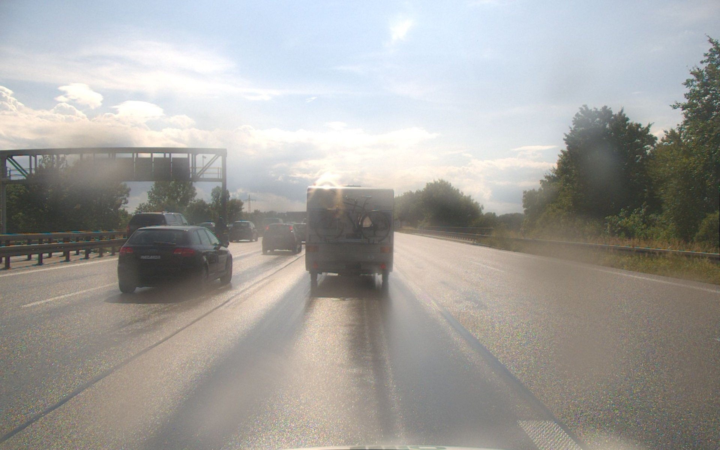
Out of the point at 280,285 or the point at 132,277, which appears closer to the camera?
the point at 132,277

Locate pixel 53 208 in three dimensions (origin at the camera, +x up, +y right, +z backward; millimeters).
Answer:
(1468, -37823, -73289)

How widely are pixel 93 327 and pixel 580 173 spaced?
114 ft

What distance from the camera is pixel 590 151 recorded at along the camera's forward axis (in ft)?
122

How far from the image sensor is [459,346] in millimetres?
7477

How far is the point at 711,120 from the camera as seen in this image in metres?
22.8

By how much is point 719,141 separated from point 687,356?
68.4ft

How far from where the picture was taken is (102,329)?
8629 mm

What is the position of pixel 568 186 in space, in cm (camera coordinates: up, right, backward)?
(224, 1360, -4068)

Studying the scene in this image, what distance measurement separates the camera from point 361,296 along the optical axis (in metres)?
14.5

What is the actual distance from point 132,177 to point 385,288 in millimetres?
47885

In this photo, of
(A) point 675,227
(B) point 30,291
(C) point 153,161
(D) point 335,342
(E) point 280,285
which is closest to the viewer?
(D) point 335,342

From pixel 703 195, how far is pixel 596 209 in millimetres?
10705

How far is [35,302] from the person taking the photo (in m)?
11.4

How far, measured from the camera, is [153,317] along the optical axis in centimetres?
985

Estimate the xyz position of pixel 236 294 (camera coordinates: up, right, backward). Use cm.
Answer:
(-148, -275, -1280)

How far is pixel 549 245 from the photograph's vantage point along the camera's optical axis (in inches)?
1316

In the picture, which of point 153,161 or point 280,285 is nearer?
point 280,285

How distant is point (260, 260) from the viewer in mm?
25003

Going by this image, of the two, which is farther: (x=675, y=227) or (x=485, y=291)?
(x=675, y=227)

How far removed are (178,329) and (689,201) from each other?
75.0 ft

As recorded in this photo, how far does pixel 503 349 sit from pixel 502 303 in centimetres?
463

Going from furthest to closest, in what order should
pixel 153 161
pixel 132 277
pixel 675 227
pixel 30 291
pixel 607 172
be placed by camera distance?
pixel 153 161 → pixel 607 172 → pixel 675 227 → pixel 30 291 → pixel 132 277
